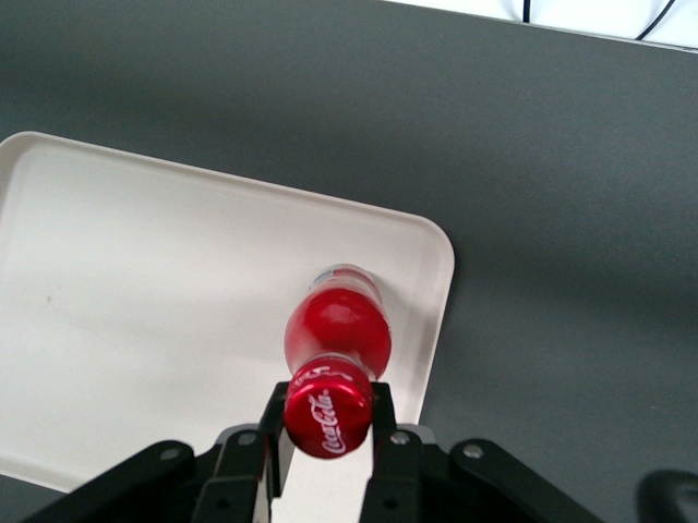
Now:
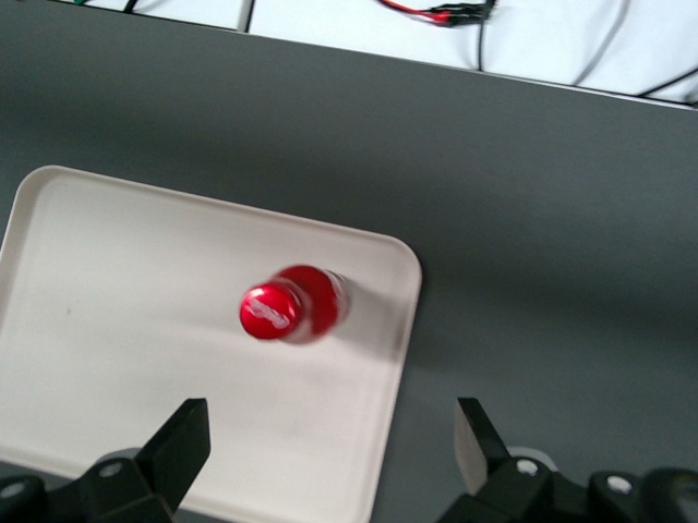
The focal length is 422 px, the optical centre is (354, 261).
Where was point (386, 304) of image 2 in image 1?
[413, 295]
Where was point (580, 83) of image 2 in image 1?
[647, 36]
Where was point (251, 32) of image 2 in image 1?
out of view
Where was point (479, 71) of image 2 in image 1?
[523, 22]
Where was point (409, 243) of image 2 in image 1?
[442, 225]
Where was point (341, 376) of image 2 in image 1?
hidden
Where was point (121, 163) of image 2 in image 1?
[108, 130]
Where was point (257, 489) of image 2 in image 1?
hidden
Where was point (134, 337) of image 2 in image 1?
[123, 329]
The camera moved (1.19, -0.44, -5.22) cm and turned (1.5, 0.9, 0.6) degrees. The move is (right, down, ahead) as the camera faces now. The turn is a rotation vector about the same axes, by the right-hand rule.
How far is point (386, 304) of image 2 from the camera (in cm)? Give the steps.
Match in image 1: (413, 295)
Lens distortion: small
With the camera's turn undone = (413, 295) rotated by (-1.5, -0.9, -0.6) degrees = (407, 305)
Disparity in x = 407 - 386 = 21 px
Pixels from centre = 407 - 354 = 53 px
Depth = (focal length × move right - pixels from centre × move ahead) / disparity = (422 × 1.19 - 53 × (-5.22)) / 21 = (502.18 - (-276.66)) / 21 = 778.84 / 21 = 37.1 cm
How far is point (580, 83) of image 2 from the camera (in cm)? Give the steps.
Match in image 1: (647, 36)
Lens distortion: small
With the camera's turn undone = (647, 36) rotated by (-1.5, -0.9, -0.6) degrees = (631, 49)
Disparity in x = 631 - 580 = 51 px
Pixels from centre = 631 - 354 = 277 px
Depth = (focal length × move right - pixels from centre × move ahead) / disparity = (422 × 1.19 - 277 × (-5.22)) / 51 = (502.18 - (-1445.94)) / 51 = 1948.12 / 51 = 38.2 cm
